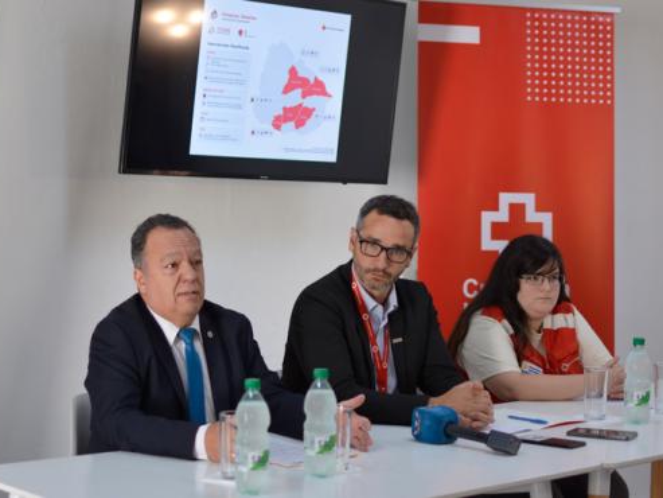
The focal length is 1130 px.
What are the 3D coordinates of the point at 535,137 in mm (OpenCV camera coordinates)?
(938, -510, 5203)

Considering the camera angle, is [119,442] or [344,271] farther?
[344,271]

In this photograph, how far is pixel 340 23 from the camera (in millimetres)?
4620

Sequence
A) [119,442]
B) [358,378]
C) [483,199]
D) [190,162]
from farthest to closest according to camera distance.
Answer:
[483,199], [190,162], [358,378], [119,442]

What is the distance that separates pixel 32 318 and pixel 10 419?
37 cm

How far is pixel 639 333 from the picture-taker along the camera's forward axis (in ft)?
19.0

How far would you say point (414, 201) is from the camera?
5.17 metres

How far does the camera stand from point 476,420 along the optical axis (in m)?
3.13

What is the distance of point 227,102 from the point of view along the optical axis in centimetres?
436

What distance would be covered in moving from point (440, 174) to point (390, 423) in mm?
2037

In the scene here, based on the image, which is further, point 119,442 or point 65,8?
point 65,8

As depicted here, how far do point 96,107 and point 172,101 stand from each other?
300 mm

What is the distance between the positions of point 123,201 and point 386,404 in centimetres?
160

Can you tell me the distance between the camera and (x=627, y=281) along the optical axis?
5.75 metres

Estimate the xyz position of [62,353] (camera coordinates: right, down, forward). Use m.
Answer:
(-1.00, 0.39, 4.15)

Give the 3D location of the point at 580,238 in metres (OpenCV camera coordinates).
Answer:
(1.16, -0.05, 5.29)

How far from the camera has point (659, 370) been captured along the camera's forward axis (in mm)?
3452

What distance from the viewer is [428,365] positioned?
12.1 feet

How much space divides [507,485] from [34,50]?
7.89ft

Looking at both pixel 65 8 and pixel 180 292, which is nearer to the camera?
pixel 180 292

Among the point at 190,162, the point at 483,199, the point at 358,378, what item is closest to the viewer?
the point at 358,378

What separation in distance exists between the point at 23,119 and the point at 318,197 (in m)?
1.42

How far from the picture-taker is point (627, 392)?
3.34m
